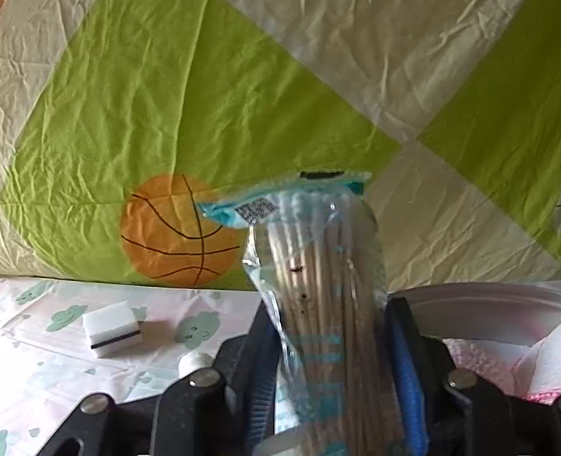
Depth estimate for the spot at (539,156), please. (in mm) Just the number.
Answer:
328
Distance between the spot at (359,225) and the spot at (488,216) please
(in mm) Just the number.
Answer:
316
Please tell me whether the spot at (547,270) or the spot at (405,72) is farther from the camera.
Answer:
spot at (547,270)
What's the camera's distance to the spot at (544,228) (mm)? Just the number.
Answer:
348
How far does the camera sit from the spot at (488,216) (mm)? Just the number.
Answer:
364
